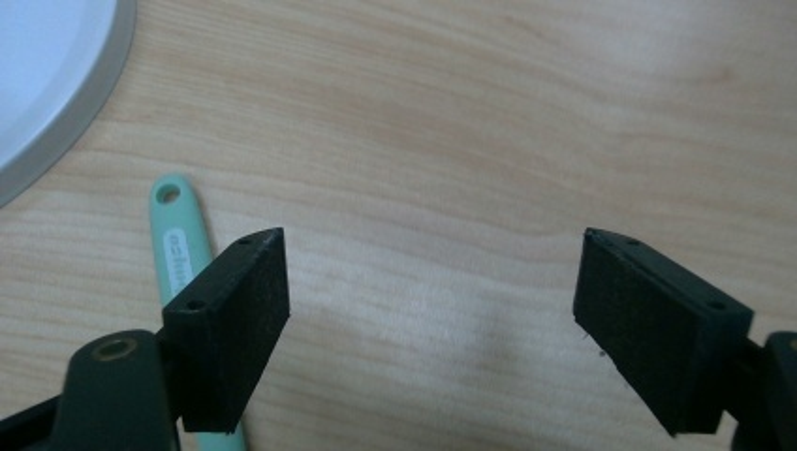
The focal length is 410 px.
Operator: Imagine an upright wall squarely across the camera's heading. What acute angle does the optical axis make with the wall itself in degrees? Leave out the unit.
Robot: 21
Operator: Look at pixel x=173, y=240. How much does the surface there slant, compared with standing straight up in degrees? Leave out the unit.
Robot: 88
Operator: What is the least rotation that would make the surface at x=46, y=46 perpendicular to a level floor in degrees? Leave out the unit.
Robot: 88
